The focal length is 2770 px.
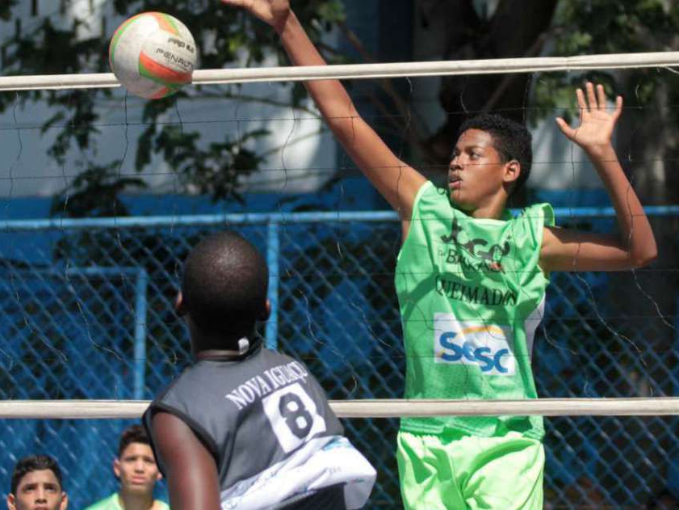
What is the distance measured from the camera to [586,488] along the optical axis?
13.0 metres

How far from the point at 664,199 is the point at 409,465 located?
7.18m

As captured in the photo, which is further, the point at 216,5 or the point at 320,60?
the point at 216,5

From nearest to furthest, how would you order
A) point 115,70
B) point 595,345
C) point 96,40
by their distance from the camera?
1. point 115,70
2. point 595,345
3. point 96,40

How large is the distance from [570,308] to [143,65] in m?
5.46

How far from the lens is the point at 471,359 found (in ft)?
28.6

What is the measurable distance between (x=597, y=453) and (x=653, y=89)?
2.78m

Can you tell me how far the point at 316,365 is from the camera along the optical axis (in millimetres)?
13563

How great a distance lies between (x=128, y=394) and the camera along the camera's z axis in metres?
13.6

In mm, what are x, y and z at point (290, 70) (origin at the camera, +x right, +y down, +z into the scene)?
(-157, -586, 8821)

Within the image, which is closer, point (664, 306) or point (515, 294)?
point (515, 294)

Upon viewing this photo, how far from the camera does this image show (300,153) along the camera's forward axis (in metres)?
21.6

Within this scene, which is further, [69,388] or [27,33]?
[27,33]

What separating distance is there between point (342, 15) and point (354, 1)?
622 centimetres

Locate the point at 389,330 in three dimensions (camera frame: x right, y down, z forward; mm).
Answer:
(237, 355, 13108)

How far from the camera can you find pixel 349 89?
60.0 feet

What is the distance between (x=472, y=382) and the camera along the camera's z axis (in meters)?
8.73

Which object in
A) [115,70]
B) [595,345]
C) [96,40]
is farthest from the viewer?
[96,40]

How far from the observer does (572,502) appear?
42.3ft

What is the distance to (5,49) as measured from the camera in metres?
16.4

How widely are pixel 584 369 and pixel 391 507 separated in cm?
134

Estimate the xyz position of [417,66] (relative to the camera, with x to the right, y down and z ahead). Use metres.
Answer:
(0.25, -0.60, 8.86)

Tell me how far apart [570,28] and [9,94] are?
11.5ft
